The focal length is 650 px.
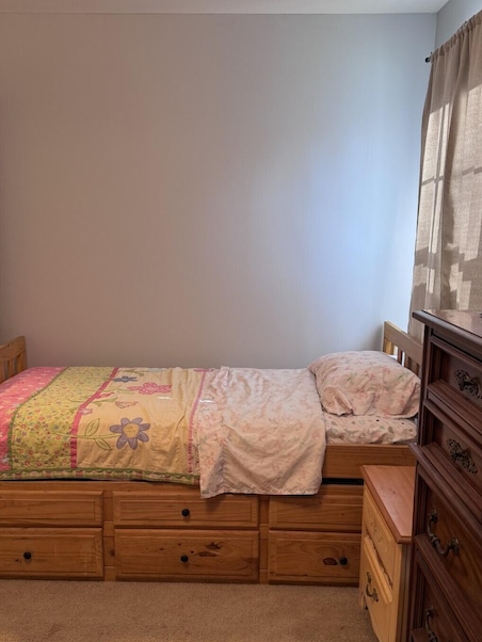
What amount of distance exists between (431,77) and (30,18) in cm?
204

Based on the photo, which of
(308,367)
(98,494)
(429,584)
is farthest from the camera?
(308,367)

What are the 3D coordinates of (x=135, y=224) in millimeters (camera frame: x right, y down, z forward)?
(-573, -522, 3548)

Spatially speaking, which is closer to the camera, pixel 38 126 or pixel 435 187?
pixel 435 187

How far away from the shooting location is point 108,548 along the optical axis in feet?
8.37

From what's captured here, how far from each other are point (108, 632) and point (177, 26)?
9.47 feet

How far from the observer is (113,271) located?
3.57m

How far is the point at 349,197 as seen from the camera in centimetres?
353

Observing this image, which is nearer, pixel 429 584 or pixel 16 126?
pixel 429 584

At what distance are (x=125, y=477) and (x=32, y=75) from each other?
7.28ft

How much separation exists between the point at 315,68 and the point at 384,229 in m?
0.91

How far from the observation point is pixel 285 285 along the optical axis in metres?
3.59

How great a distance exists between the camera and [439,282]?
9.12 ft

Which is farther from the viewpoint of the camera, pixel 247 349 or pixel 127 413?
pixel 247 349

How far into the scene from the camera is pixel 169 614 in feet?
7.63

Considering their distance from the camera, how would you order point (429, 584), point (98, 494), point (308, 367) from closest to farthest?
point (429, 584) → point (98, 494) → point (308, 367)

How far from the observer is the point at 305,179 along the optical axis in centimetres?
352

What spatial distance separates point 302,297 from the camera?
359 cm

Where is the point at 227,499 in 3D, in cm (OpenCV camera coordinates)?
(-5, 70, 251)

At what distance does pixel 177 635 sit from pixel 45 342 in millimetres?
1934

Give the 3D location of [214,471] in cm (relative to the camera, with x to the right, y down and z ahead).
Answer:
(-10, 58, 247)

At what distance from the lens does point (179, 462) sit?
98.6 inches

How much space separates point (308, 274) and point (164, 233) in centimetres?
82
